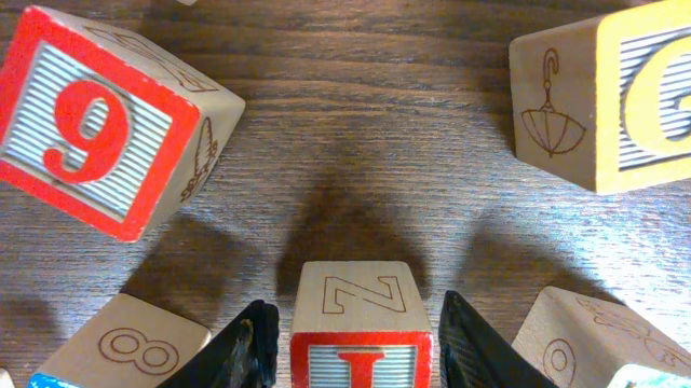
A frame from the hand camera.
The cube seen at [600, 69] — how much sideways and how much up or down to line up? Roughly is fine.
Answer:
right 43 mm / up 66 mm
